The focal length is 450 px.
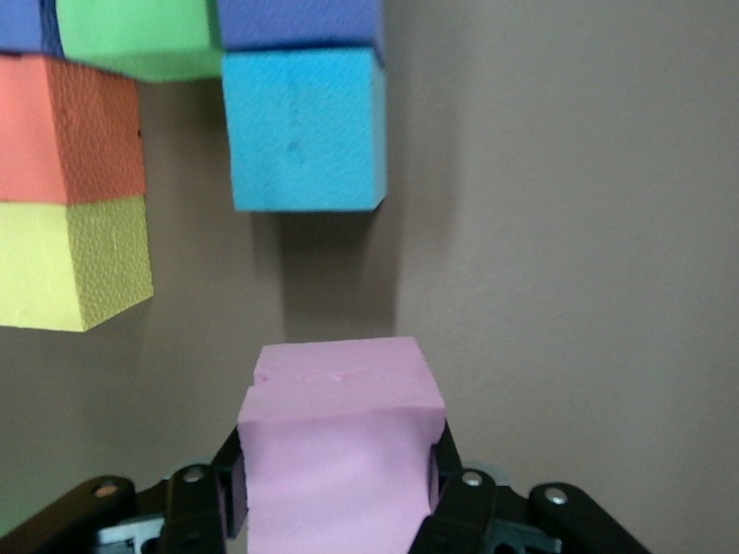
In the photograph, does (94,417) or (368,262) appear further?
(94,417)

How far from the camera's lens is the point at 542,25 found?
207 mm

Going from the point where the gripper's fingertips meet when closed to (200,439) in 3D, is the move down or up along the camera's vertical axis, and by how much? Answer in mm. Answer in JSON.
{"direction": "down", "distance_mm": 39}

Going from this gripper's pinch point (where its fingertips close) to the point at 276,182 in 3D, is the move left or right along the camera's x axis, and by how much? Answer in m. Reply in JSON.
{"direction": "left", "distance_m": 0.029}

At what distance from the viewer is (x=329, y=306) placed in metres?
0.254

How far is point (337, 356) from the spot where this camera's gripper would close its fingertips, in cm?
3.5

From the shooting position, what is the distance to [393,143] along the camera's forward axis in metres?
0.227

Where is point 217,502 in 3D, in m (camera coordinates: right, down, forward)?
(-0.036, 0.051, 0.103)

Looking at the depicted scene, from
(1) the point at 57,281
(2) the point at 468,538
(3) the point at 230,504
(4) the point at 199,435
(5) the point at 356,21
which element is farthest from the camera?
(4) the point at 199,435

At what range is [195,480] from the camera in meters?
0.112

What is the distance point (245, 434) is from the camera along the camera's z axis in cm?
12.8

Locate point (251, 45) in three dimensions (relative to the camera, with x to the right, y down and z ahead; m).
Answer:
(-0.046, -0.090, 0.169)

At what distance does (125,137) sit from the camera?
0.226 metres

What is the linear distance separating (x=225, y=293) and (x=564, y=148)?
197mm

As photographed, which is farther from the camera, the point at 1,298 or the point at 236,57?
the point at 1,298

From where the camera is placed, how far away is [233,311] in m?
0.260

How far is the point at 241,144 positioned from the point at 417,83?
94 millimetres

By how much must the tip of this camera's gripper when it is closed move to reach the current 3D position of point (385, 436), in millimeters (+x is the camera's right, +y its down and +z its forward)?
(14, -17, -34)

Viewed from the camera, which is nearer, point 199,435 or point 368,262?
point 368,262

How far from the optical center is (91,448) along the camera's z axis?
29.7cm

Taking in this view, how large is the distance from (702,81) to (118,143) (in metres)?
0.282

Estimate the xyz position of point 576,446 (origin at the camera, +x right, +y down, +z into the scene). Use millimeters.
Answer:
(120, 97, 261)

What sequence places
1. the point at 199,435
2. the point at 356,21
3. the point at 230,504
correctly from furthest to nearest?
the point at 199,435 → the point at 356,21 → the point at 230,504

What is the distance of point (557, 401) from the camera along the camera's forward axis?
255 millimetres

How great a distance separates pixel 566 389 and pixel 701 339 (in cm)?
7.4

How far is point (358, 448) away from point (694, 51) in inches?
8.99

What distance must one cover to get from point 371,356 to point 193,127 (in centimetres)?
16.0
